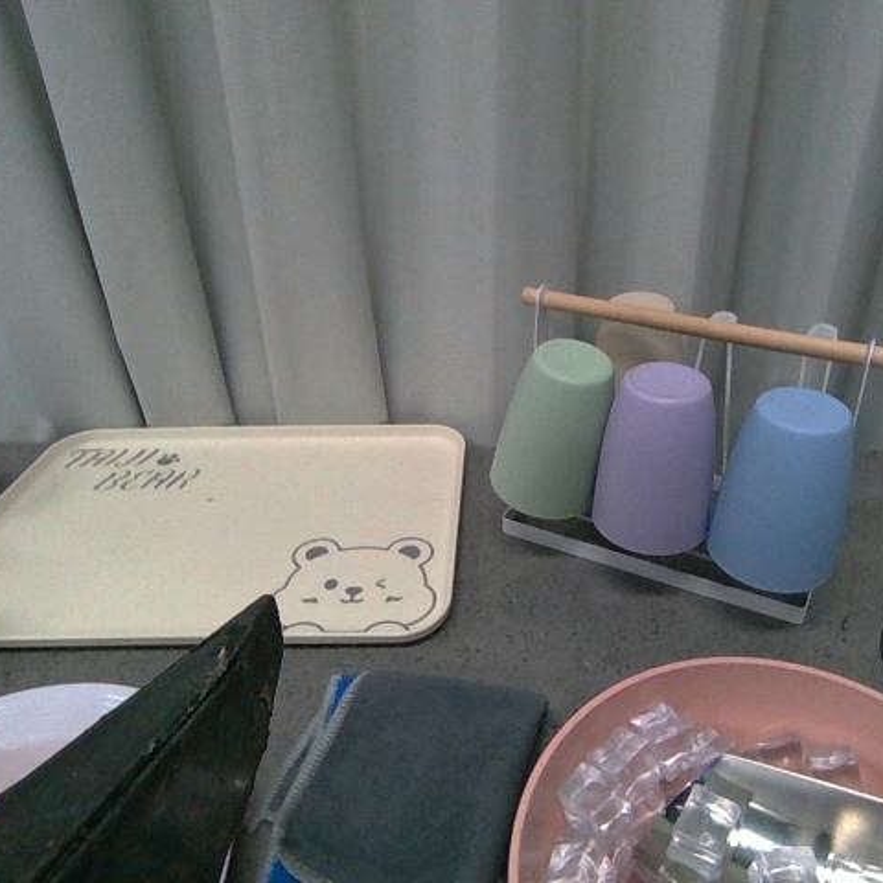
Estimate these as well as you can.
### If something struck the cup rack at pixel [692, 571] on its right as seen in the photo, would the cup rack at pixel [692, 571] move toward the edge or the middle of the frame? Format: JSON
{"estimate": "the middle"}

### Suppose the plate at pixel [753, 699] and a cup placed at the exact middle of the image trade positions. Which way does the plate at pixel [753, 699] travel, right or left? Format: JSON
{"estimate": "left"}

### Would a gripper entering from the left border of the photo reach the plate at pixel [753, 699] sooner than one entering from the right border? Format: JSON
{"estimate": "no"}

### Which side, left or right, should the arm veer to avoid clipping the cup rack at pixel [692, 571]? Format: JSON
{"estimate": "left"}

